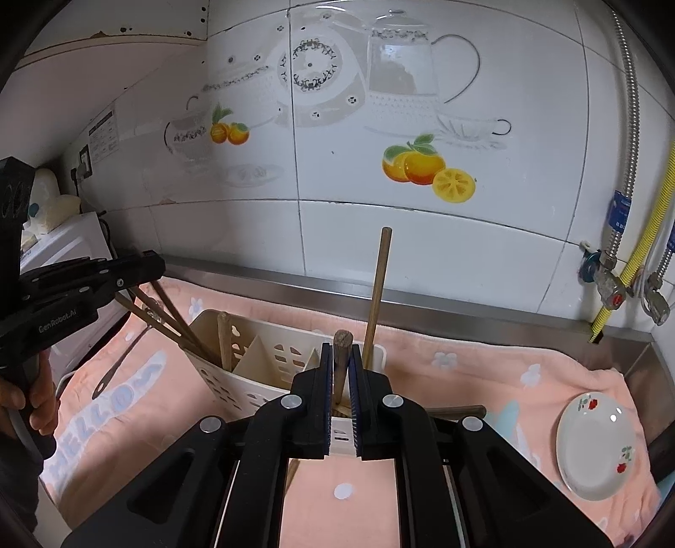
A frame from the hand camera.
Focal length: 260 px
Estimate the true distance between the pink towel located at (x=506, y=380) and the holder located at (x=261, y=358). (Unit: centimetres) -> Approximately 33.5 cm.
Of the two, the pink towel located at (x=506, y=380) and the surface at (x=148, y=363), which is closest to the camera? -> The pink towel located at (x=506, y=380).
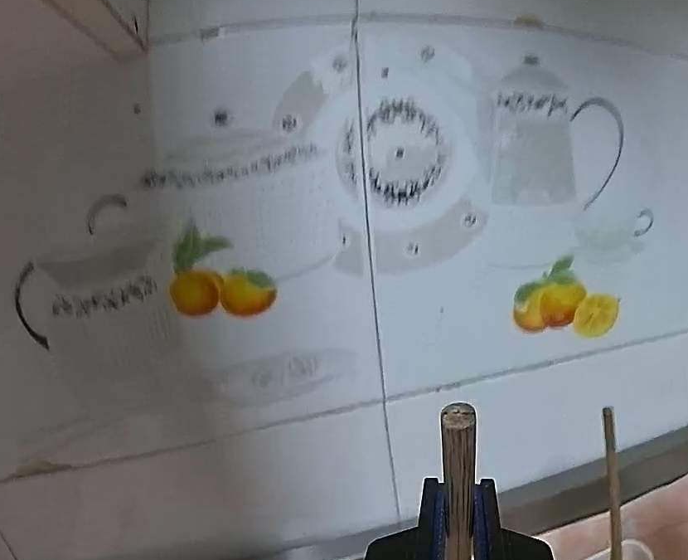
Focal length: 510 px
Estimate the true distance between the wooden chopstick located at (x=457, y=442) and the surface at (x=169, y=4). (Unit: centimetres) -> Approximately 28.6 cm.
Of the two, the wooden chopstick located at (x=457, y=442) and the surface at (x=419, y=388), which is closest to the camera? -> The wooden chopstick located at (x=457, y=442).
